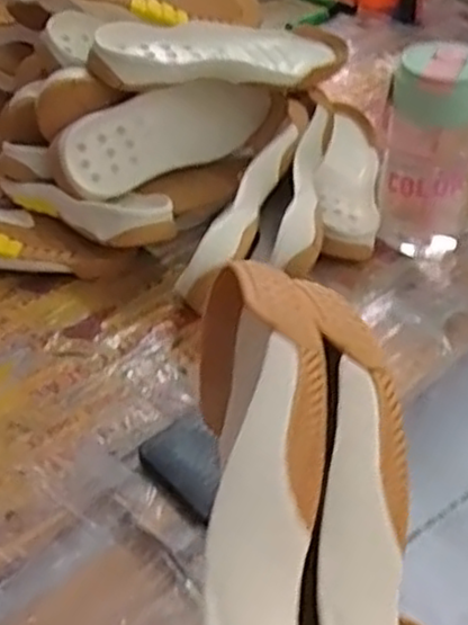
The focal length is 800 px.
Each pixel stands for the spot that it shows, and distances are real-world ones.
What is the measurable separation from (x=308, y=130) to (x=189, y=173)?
12.1 centimetres

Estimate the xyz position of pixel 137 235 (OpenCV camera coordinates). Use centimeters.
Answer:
(-8.6, -6.8, 70.8)

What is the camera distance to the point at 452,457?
642 millimetres

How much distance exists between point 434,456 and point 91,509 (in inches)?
10.55

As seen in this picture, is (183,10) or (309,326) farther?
(183,10)

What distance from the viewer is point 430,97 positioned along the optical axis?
2.225ft

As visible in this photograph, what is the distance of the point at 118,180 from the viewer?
2.516 feet

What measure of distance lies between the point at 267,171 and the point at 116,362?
218 mm

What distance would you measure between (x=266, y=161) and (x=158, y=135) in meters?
0.126

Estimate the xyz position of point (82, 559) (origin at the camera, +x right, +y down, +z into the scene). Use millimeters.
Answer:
(-97, 157, 522)

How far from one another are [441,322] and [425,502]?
0.506 ft

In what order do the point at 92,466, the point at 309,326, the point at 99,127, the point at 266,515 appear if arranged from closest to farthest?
the point at 266,515 → the point at 309,326 → the point at 92,466 → the point at 99,127

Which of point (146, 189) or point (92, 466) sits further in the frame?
point (146, 189)

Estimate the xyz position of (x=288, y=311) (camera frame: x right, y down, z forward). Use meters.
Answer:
(0.019, -0.001, 0.279)

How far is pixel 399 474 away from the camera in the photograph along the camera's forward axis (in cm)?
25.2

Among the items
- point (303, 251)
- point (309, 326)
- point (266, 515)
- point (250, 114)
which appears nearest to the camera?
point (266, 515)

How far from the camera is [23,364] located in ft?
2.144

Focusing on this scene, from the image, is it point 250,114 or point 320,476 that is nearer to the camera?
point 320,476

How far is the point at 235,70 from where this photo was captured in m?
0.758

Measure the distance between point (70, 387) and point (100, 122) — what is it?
10.52 inches

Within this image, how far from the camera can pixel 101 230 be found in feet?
2.282

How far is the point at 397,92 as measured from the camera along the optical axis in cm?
68.8

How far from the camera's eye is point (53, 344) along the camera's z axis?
671 mm
